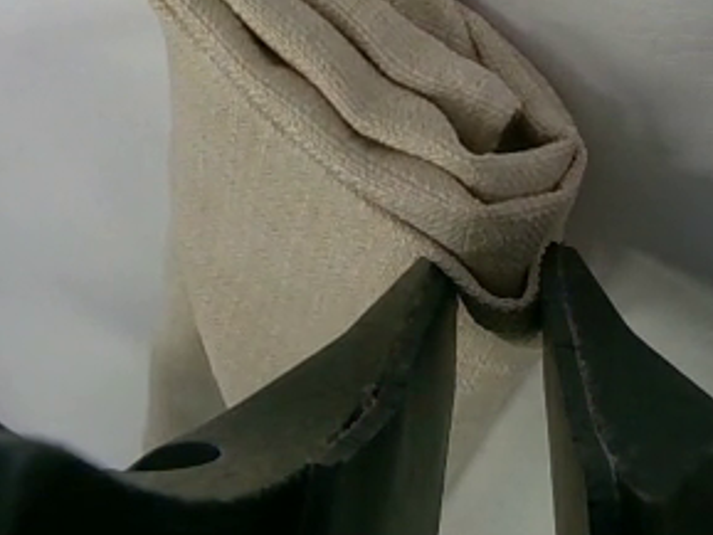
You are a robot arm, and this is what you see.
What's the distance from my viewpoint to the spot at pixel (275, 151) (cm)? 15.6 cm.
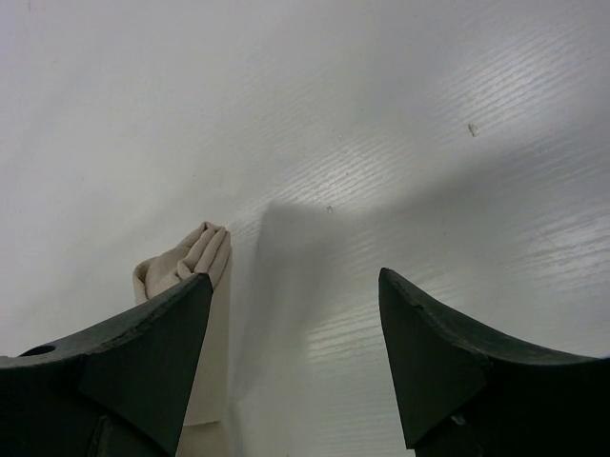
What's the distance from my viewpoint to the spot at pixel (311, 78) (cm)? 22.4 cm.
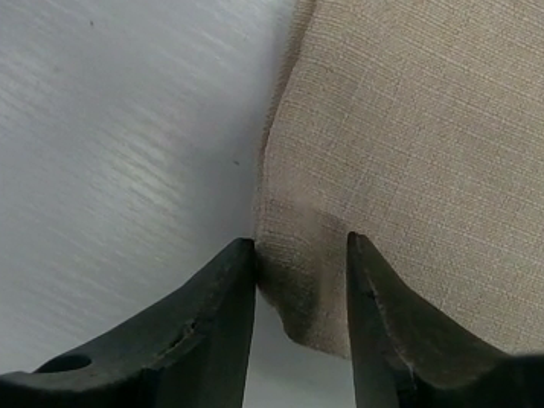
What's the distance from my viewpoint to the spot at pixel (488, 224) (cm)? 15.6 cm.
